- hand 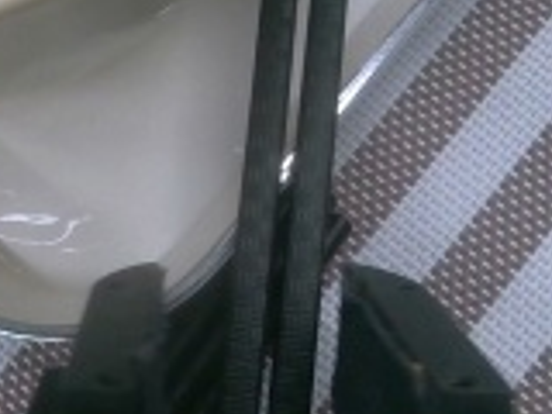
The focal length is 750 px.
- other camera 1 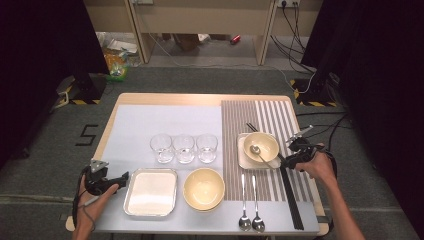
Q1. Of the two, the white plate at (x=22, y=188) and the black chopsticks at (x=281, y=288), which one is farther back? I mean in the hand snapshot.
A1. white plate

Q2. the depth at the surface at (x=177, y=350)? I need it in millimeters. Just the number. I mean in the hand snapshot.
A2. 96

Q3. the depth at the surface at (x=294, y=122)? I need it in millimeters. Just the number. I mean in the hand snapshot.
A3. 100

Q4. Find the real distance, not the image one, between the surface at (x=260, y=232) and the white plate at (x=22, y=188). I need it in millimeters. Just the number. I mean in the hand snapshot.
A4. 56

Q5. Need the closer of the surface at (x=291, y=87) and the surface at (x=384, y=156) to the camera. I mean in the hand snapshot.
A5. surface at (x=291, y=87)

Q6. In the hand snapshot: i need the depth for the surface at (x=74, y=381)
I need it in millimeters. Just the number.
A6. 71

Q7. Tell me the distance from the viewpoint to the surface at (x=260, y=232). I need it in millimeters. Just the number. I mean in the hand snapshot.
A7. 93

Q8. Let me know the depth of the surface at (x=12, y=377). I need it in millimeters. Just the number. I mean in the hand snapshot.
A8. 123

